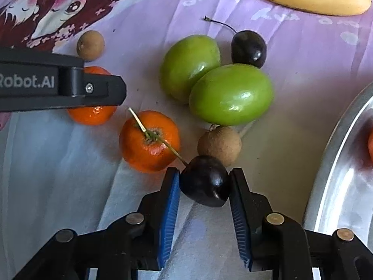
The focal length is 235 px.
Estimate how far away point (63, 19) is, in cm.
22.9
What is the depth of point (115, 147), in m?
0.152
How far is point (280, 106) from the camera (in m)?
0.152
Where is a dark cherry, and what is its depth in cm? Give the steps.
Position in the image: (205, 185)
Edge pixels: (195, 201), (219, 159)
Apparent size = sqrt((219 - 195)^2 + (201 - 159)^2) = 48 px
True size: about 2.4 cm
Distance = focal length * true size / apparent size = 235 * 2.4 / 48 = 11.8 cm
